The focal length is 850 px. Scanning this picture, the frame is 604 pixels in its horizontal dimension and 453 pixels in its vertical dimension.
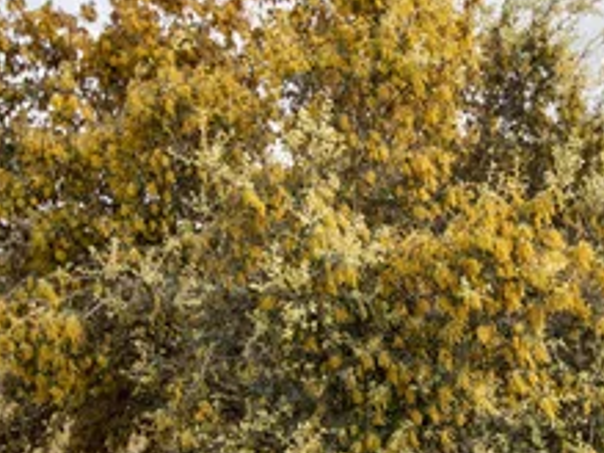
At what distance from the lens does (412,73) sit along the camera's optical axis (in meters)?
5.53

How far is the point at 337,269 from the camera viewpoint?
4476 mm

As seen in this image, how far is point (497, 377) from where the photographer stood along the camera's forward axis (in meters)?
4.81

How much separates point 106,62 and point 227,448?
13.3ft

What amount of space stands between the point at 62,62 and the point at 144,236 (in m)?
2.29

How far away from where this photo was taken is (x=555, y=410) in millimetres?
4659

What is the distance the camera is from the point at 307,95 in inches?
254

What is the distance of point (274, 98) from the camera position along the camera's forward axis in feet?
20.3

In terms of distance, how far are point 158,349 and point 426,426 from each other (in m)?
2.00

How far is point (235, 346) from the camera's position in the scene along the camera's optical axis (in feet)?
17.7

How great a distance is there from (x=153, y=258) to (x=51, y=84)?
2680 millimetres

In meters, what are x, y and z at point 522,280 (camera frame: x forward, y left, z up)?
(4.35, -1.17, -0.28)

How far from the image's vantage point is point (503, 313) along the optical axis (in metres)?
4.65

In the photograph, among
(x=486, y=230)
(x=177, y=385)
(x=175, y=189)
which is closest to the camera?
(x=486, y=230)

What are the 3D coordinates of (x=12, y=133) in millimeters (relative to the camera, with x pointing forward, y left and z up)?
(7454, 2353, 751)

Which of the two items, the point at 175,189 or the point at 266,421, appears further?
the point at 175,189

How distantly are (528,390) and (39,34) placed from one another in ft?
18.0

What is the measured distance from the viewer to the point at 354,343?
4634 mm

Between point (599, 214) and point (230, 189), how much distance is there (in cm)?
232

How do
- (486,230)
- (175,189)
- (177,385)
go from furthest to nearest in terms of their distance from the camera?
(175,189) > (177,385) > (486,230)

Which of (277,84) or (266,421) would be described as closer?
(266,421)

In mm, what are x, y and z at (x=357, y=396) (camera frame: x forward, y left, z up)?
(4652, -314, -941)
